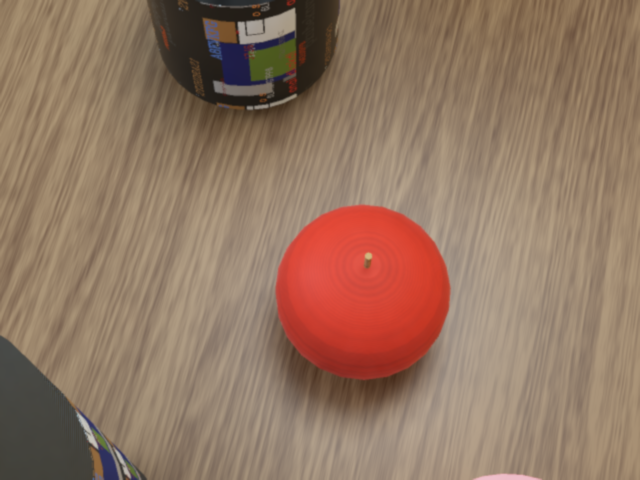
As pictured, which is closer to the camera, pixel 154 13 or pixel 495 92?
pixel 154 13

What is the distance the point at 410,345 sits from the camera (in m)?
0.389

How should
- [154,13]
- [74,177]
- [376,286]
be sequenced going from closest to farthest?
[376,286] → [154,13] → [74,177]

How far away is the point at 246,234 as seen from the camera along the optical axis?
45.3cm

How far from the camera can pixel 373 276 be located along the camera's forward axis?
0.381m

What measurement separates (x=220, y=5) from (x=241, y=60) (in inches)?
1.57

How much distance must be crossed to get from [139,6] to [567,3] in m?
0.202

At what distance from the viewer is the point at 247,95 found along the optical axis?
17.94 inches

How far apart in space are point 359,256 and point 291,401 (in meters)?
0.079

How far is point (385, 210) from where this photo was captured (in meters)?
0.403

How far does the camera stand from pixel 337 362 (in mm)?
391

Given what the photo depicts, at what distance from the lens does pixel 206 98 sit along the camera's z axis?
46.6 centimetres

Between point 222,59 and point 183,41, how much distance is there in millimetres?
17

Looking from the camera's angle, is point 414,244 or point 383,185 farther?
point 383,185

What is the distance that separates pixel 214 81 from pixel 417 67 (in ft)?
0.321

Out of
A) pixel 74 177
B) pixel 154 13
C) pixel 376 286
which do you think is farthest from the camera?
pixel 74 177

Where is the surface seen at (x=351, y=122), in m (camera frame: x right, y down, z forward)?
(0.014, -0.053, 0.473)

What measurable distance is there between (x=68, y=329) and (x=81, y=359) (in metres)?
0.014

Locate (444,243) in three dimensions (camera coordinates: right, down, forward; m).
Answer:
(0.054, 0.002, 0.453)

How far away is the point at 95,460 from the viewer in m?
0.275

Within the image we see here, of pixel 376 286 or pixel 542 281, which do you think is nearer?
pixel 376 286

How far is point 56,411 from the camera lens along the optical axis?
0.238m

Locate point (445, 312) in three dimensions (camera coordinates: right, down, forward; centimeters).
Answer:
(4.8, 2.8, 40.1)
